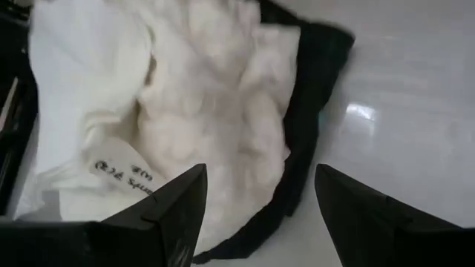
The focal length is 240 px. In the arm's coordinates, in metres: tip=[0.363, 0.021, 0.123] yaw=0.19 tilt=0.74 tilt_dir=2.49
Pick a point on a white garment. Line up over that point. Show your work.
White garment: pixel (213, 99)
Where the gripper would land: (322, 176)
Gap right in the picture ≈ -0.056 m
Gap up in the picture ≈ 0.055 m
Picture right, in the arm's axes = (cos(yaw), sin(yaw)) = (cos(0.19), sin(0.19)) = (0.982, 0.189)
Picture up, in the arm's axes = (-sin(yaw), cos(yaw)) = (-0.189, 0.982)
Move = gap right * picture right + gap up * picture up = -0.056 * (0.982, 0.189) + 0.055 * (-0.189, 0.982) = (-0.065, 0.043) m
New position = tip + move = (0.363, 0.021) + (-0.065, 0.043) = (0.298, 0.064) m
Distance to move = sqrt((-0.065)^2 + 0.043^2) = 0.078 m
Lined up already (within 0.02 m)? 0.078 >= 0.02, so no
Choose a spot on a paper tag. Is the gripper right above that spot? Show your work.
Paper tag: pixel (117, 164)
Where the gripper would land: (322, 176)
Gap right in the picture ≈ -0.115 m
Gap up in the picture ≈ 0.008 m
Picture right, in the arm's axes = (cos(yaw), sin(yaw)) = (cos(0.19), sin(0.19)) = (0.982, 0.189)
Picture up, in the arm's axes = (-sin(yaw), cos(yaw)) = (-0.189, 0.982)
Move = gap right * picture right + gap up * picture up = -0.115 * (0.982, 0.189) + 0.008 * (-0.189, 0.982) = (-0.114, -0.014) m
New position = tip + move = (0.363, 0.021) + (-0.114, -0.014) = (0.249, 0.007) m
Distance to move = sqrt((-0.114)^2 + (-0.014)^2) = 0.115 m
Lined up (within 0.02 m)? 0.115 >= 0.02, so no
